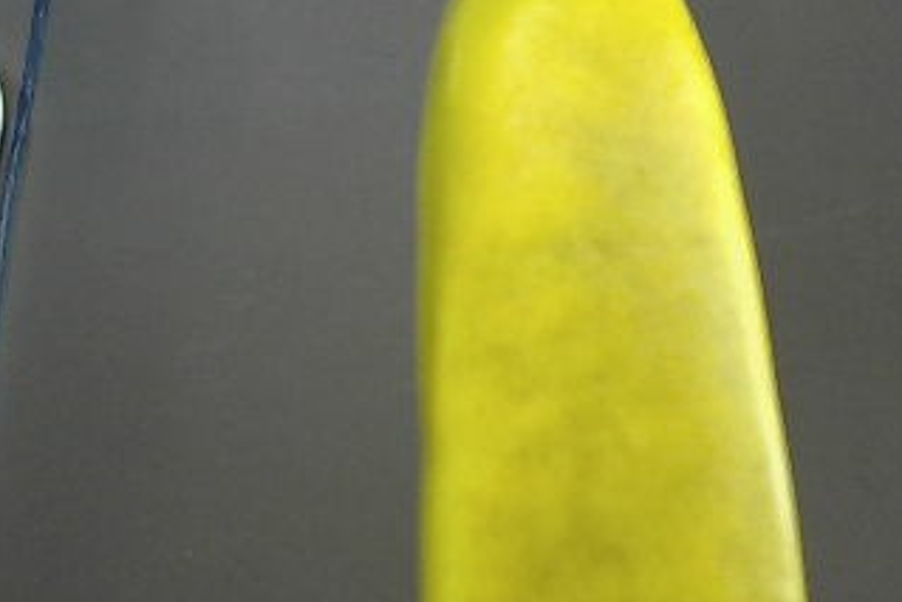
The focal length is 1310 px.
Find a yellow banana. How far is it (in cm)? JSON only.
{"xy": [615, 592], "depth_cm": 10.5}
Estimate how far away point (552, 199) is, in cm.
12.0
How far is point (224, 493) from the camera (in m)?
0.433
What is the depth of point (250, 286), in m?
0.445
